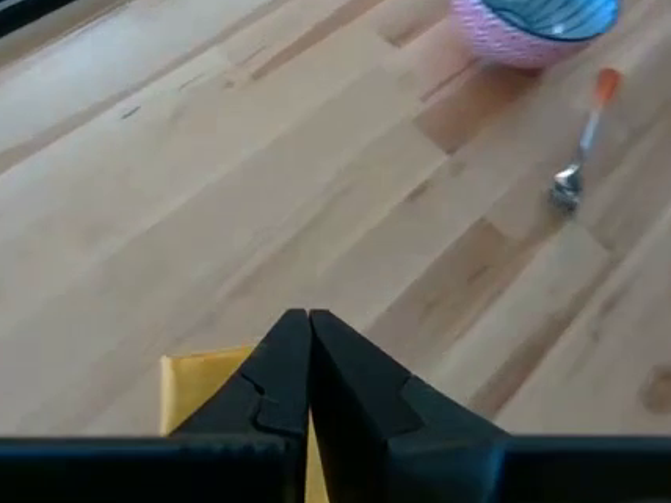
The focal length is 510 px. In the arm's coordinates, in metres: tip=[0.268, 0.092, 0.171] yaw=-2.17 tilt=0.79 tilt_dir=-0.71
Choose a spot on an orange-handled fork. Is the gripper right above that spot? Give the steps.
Orange-handled fork: pixel (585, 141)
Spot straight below the gripper: (251, 425)
Error right in the picture ≈ 0.253 m
Error up in the picture ≈ 0.208 m
Picture right, in the arm's axes = (cos(yaw), sin(yaw)) = (cos(-2.17), sin(-2.17)) = (-0.564, -0.826)
Picture up, in the arm's axes = (-sin(yaw), cos(yaw)) = (0.826, -0.564)
Move = error right * picture right + error up * picture up = 0.253 * (-0.564, -0.826) + 0.208 * (0.826, -0.564) = (0.029, -0.326) m
Target = tip + move = (0.268, 0.092) + (0.029, -0.326) = (0.297, -0.234) m
Distance to move = sqrt(0.029^2 + (-0.326)^2) = 0.327 m
Lined up (within 0.02 m)? 0.327 >= 0.02, so no
